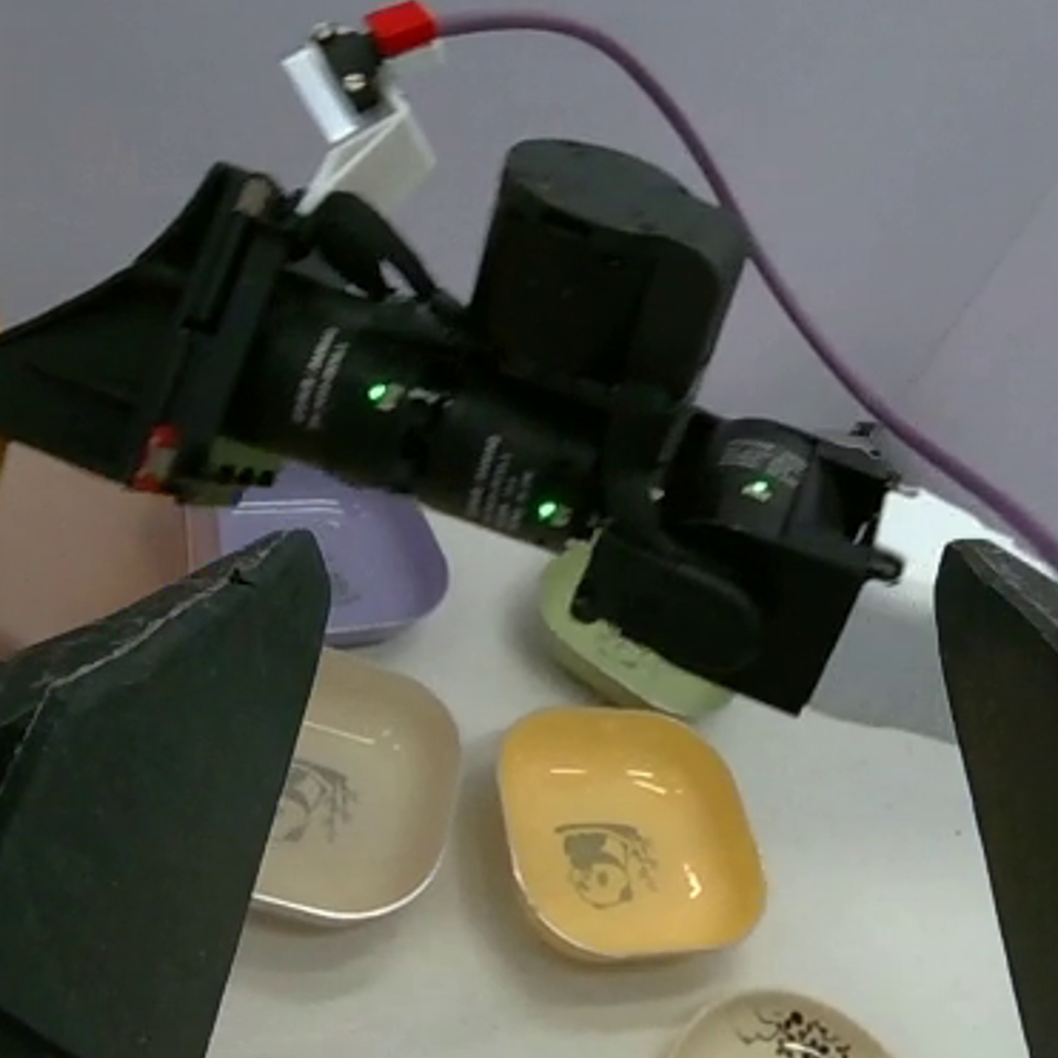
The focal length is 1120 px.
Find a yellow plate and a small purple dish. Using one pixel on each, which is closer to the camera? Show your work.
Yellow plate: at (634, 851), depth ≈ 61.0 cm
Small purple dish: at (386, 560), depth ≈ 69.1 cm
Comparison: 61.0 < 69.1
Closer to the camera: yellow plate
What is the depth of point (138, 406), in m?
0.322
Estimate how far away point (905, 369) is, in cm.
111.8
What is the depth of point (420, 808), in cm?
56.6
